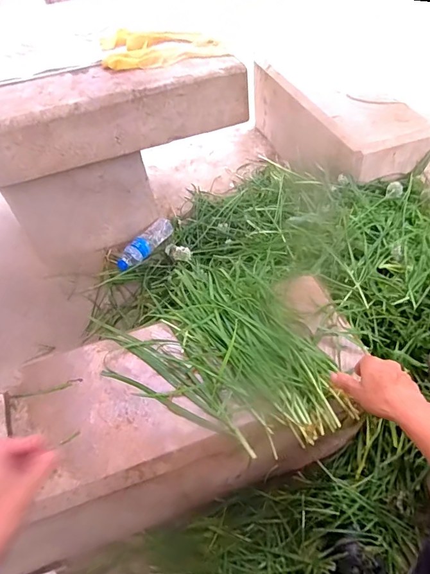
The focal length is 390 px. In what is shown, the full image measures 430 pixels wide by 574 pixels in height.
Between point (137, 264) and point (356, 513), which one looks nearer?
point (356, 513)

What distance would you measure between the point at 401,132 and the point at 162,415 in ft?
3.37

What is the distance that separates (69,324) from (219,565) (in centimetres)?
72.1

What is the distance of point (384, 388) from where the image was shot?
17.33 inches

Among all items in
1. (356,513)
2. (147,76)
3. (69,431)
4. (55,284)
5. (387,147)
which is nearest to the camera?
(69,431)

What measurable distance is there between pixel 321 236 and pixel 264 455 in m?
0.54

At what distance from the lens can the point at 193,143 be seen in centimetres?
179.4

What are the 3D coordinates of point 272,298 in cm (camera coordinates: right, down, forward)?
(10.2, 2.1, 68.7)

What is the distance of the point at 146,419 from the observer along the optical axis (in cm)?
59.0

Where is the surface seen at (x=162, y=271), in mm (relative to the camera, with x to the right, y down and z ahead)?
(-163, -46, 1188)

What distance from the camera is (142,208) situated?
1264 mm

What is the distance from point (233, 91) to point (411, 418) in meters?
0.73

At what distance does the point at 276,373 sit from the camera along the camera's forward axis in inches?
23.25

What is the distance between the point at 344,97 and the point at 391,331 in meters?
0.88

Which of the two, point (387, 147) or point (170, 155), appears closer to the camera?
point (387, 147)

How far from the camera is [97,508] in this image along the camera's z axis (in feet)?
2.00

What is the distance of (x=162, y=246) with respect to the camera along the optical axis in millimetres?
1254

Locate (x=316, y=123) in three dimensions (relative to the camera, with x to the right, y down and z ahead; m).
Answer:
(0.322, -0.520, 1.230)

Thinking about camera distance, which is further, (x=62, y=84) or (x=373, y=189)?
(x=373, y=189)

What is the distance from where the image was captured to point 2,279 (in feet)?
4.45

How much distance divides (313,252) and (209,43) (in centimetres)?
55.1

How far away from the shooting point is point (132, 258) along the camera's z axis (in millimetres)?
1227

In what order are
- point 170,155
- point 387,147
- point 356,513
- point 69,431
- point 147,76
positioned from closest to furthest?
1. point 69,431
2. point 356,513
3. point 147,76
4. point 387,147
5. point 170,155
